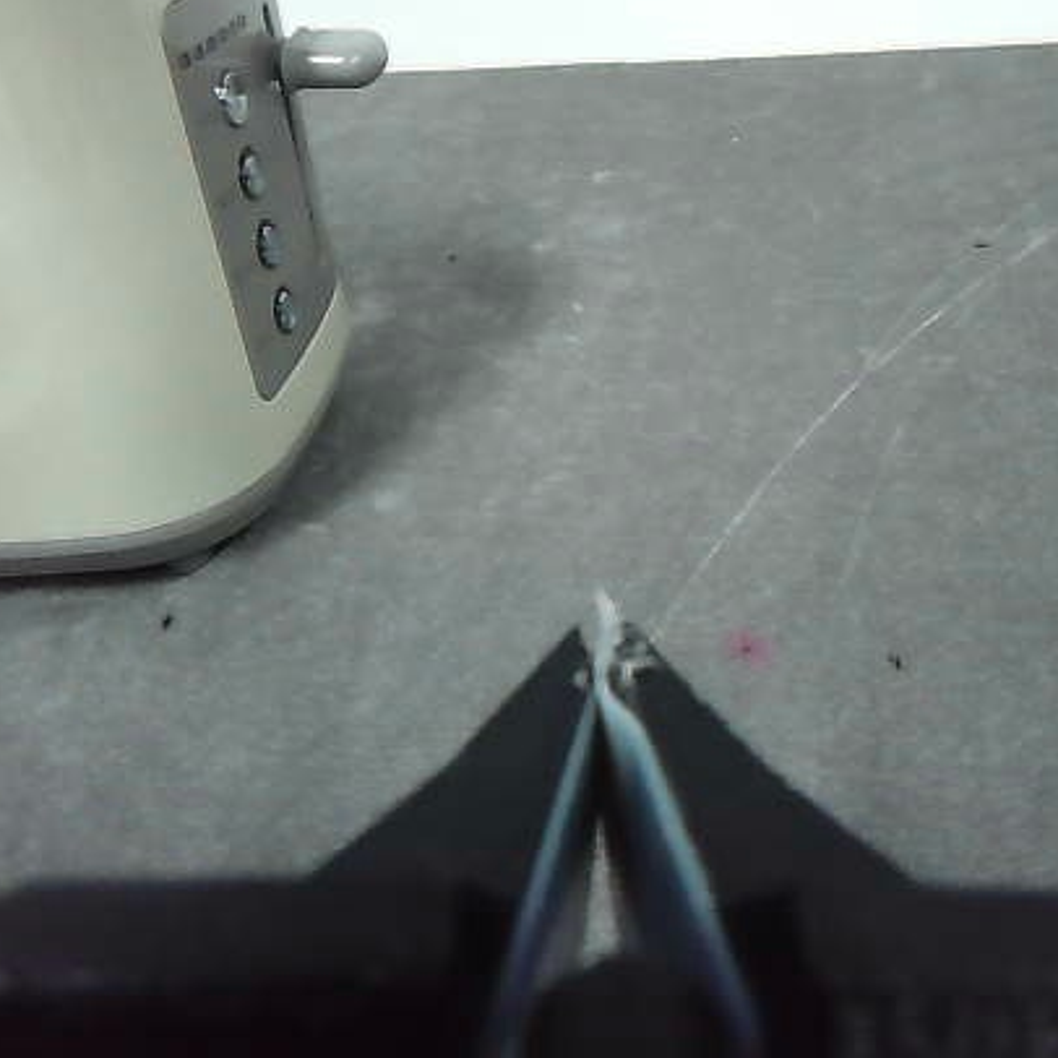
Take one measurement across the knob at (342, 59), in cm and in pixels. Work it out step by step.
True span ≈ 3.1 cm
Endpoints: (280, 59), (386, 59)
Apparent span = 386 − 280 = 106 px
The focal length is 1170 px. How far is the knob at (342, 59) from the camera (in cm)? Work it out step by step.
Depth = focal length × true span / apparent span = 1170 × 3.1 / 106 = 34.2 cm
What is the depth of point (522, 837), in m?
0.084
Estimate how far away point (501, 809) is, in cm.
8.8
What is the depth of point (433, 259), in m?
0.522
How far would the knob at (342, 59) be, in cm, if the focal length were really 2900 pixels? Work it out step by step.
Depth = focal length × true span / apparent span = 2900 × 3.1 / 106 = 84.8 cm
